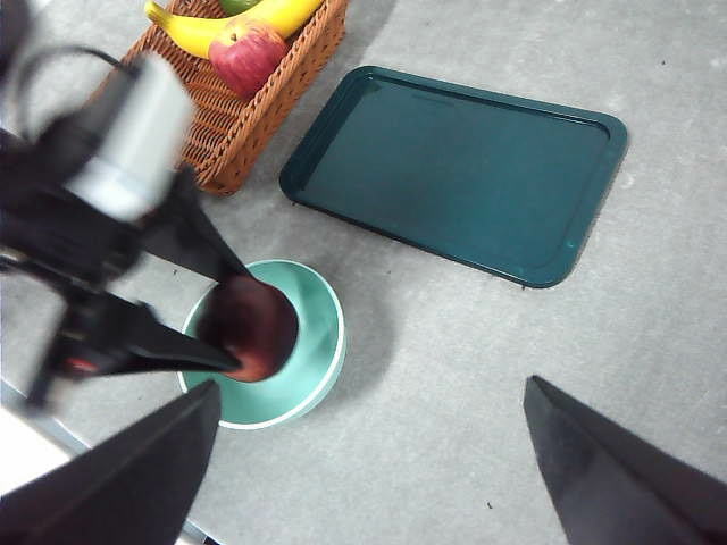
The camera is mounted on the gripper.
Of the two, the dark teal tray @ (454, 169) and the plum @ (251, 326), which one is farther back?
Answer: the dark teal tray
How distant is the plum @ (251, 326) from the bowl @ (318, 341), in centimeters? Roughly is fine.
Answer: roughly 9 centimeters
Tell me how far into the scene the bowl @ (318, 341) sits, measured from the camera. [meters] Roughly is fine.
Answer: roughly 0.38 meters
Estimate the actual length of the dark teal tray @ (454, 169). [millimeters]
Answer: roughly 271 millimeters
